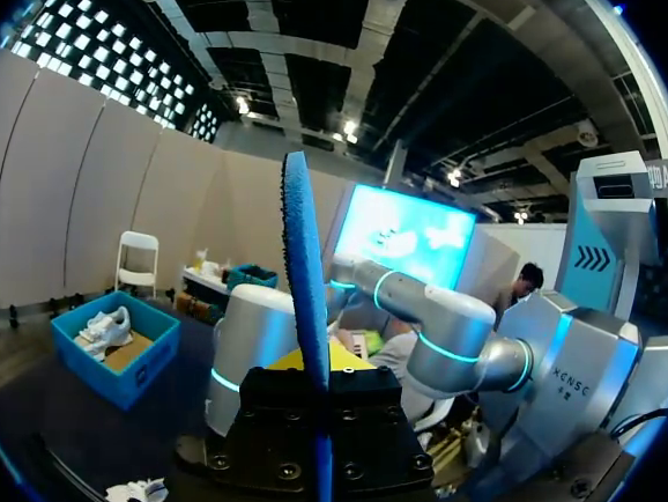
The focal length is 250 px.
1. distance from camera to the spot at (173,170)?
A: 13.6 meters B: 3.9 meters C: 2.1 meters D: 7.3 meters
C
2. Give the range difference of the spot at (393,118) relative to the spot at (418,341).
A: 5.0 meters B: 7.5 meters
A
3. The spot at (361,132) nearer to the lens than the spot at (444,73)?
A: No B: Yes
A
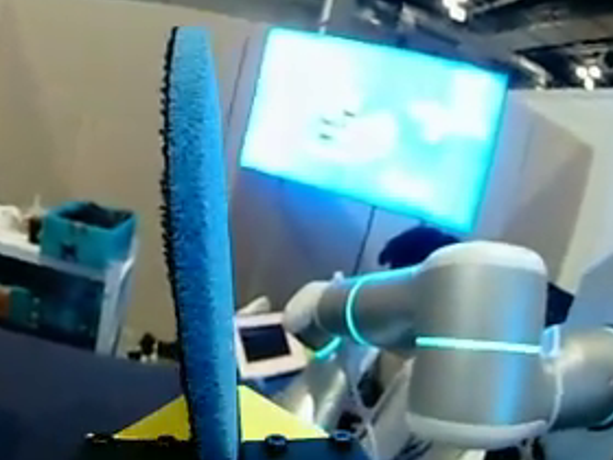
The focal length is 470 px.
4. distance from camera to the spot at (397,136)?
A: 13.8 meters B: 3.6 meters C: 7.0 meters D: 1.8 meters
D
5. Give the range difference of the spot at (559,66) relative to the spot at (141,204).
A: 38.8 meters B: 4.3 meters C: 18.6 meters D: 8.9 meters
B
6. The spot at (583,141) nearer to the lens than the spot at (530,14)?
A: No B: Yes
B
